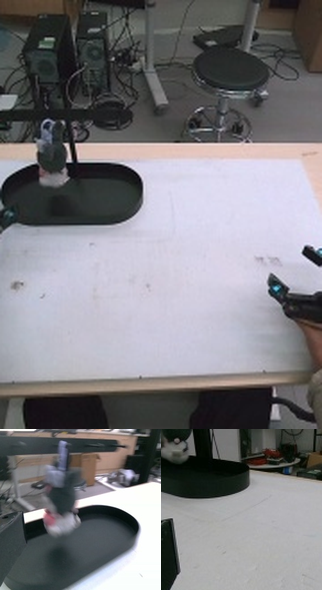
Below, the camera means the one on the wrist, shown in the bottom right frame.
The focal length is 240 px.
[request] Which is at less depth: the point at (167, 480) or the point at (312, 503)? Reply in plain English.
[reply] The point at (312, 503), it seems.
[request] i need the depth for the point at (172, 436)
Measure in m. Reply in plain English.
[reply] Its depth is about 0.522 metres.
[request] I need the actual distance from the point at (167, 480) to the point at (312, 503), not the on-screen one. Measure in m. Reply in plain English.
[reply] 0.247 metres
